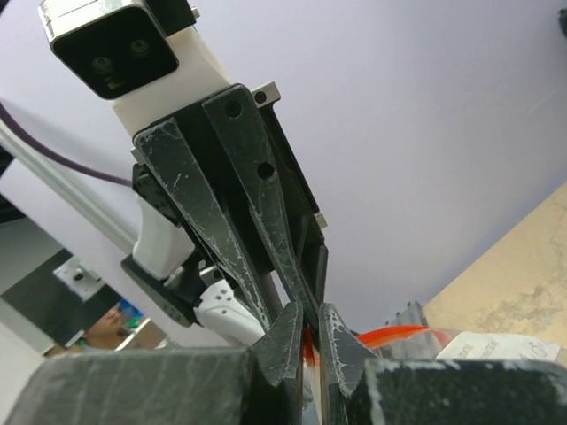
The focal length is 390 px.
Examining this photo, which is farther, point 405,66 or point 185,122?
point 405,66

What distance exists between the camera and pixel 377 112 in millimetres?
654

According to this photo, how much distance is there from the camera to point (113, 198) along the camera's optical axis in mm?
782

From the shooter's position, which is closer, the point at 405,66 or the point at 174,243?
the point at 174,243

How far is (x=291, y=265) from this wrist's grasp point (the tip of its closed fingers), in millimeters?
24

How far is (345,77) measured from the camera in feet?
2.140

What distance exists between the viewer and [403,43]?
62.0cm

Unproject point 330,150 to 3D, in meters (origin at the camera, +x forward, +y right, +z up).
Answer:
(0.686, 0.086, 0.112)

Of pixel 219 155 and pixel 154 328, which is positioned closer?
pixel 219 155

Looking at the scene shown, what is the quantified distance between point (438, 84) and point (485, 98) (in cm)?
8.3

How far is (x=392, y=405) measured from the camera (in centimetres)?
3.5

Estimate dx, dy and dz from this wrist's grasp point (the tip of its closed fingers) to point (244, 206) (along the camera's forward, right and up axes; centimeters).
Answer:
(3.7, -2.9, 4.0)

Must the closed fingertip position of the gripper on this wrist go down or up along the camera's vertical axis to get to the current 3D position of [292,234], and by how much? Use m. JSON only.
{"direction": "up", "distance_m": 0.027}

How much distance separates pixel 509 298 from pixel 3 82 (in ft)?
3.130

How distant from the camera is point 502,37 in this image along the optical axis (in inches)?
23.08

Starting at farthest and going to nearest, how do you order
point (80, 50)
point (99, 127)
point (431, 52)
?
point (99, 127), point (431, 52), point (80, 50)

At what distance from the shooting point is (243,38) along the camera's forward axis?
26.48 inches

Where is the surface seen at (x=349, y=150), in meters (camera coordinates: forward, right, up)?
(0.679, 0.118, 0.111)

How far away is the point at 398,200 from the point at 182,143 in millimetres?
562

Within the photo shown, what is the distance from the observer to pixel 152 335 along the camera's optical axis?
4.080 ft

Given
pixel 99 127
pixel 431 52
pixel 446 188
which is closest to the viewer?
pixel 431 52

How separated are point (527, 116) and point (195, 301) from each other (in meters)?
0.597

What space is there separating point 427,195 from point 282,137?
1.718ft

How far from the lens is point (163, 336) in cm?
124.9

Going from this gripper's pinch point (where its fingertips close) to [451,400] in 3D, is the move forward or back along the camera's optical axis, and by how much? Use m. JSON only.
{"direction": "back", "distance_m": 0.115}

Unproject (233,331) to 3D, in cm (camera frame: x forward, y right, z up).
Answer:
(50.8, -6.4, -15.6)
